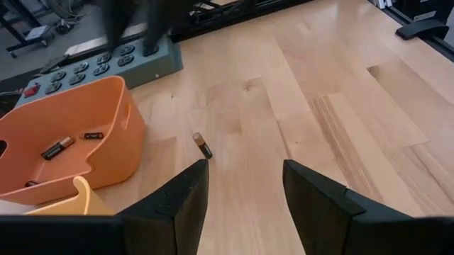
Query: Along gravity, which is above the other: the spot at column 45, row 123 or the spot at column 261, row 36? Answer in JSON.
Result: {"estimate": "spot at column 45, row 123"}
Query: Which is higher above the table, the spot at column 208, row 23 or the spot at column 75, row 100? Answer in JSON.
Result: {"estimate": "spot at column 75, row 100"}
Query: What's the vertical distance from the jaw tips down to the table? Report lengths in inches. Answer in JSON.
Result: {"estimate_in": 5.2}
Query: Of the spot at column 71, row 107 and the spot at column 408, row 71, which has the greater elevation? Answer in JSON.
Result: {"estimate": "spot at column 71, row 107"}
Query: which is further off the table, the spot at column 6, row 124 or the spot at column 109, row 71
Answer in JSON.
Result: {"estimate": "spot at column 6, row 124"}
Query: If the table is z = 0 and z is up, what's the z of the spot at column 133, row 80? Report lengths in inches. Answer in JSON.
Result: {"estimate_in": 0.6}
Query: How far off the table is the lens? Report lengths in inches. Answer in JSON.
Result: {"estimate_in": 9.0}
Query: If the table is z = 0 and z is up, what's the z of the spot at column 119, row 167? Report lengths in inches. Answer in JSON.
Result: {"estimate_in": 1.2}
